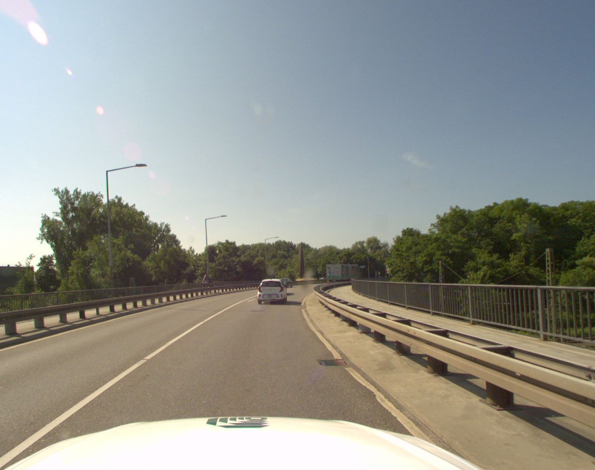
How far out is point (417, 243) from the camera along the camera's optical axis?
268 feet

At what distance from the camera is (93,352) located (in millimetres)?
6951

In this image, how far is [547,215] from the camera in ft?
287

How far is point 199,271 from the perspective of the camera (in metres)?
66.8

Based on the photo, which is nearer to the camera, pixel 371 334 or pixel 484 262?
pixel 371 334

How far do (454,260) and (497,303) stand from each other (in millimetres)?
74955

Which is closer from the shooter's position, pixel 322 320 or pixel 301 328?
pixel 301 328

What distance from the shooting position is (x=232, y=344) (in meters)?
8.23

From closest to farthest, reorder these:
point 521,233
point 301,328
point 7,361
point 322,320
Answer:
point 7,361 < point 301,328 < point 322,320 < point 521,233

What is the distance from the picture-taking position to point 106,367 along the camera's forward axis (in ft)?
18.6

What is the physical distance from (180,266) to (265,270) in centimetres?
2010

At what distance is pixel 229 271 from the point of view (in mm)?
64454

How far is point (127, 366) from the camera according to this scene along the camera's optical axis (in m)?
5.72

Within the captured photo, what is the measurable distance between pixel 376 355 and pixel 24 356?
271 inches

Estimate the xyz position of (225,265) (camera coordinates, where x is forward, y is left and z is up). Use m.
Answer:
(63.07, 12.96, -5.16)

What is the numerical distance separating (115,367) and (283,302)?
15985mm

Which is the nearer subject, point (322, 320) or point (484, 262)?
point (322, 320)

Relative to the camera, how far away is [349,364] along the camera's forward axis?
6.42 m

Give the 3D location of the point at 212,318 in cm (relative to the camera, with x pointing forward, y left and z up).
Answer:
(1322, 323, -307)

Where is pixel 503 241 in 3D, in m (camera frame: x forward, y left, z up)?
(87.47, -41.93, -2.01)

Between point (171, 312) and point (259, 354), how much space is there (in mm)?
10007

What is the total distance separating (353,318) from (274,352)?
8.13ft

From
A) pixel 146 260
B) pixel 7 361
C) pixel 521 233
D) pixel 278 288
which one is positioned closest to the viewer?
pixel 7 361
